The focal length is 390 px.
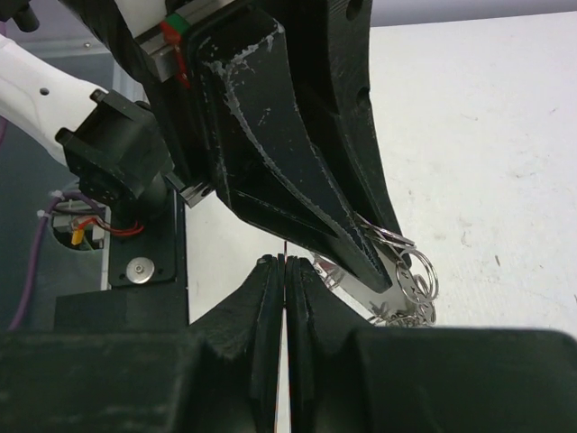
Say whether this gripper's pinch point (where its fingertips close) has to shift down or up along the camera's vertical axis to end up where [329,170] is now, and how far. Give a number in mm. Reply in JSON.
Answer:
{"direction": "up", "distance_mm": 34}

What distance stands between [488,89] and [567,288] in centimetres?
29.1

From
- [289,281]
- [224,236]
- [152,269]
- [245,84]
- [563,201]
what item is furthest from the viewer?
[563,201]

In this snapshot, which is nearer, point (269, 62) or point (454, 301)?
point (269, 62)

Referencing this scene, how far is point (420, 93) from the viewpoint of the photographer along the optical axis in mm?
547

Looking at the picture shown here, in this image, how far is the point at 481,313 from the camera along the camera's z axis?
1.358 feet

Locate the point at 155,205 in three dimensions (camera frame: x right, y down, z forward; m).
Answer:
(-0.142, -0.012, 0.420)

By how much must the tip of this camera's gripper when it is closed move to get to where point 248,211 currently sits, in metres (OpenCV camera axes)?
(-0.016, -0.020, 0.021)

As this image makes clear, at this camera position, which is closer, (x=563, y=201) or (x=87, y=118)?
(x=87, y=118)

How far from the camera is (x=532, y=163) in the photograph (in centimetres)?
50.1

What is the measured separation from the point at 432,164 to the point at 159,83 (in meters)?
0.44

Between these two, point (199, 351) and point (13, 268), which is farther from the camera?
point (13, 268)

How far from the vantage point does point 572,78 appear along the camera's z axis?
22.42 inches

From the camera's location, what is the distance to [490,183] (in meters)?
0.49

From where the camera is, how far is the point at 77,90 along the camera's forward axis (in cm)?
32.9

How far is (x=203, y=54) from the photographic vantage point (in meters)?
0.10

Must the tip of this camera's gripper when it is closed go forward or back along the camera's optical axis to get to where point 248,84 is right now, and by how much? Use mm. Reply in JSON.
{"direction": "back", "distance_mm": 47}

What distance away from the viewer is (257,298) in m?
0.10

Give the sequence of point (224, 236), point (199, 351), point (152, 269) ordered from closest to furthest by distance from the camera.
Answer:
1. point (199, 351)
2. point (152, 269)
3. point (224, 236)

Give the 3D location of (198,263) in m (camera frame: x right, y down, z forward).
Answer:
(-0.098, 0.052, 0.429)

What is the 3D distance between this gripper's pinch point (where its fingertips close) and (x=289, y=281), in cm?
2.7

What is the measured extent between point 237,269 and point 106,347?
0.40 m

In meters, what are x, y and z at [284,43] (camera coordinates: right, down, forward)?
(-0.001, -0.045, 0.101)

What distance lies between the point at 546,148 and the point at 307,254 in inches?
14.04

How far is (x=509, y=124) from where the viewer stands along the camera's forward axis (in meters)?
0.53

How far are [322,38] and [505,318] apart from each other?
0.41 meters

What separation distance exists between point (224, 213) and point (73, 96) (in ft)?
0.63
